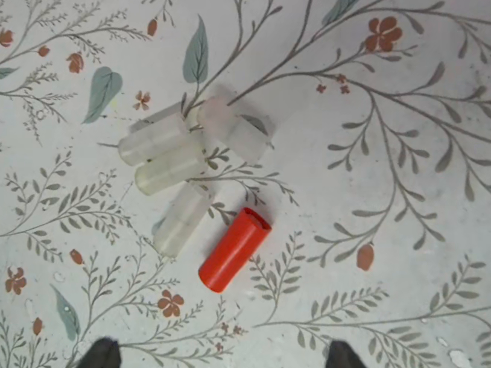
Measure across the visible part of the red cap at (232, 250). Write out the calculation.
Real size: about 4.0 cm
Opposite edges: (207, 286), (259, 215)
Apparent size = sqrt((259 - 207)^2 + (286 - 215)^2) = 88 px
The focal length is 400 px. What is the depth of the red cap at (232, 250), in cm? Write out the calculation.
Distance from the camera = focal length * real size / apparent size = 400 * 4.0 / 88 = 18.2 cm
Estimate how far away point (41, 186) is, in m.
0.24
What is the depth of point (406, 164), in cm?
17.9
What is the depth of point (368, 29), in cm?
18.5
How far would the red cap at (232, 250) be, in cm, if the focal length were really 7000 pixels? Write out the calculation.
Distance from the camera = focal length * real size / apparent size = 7000 * 4.0 / 88 = 318.2 cm
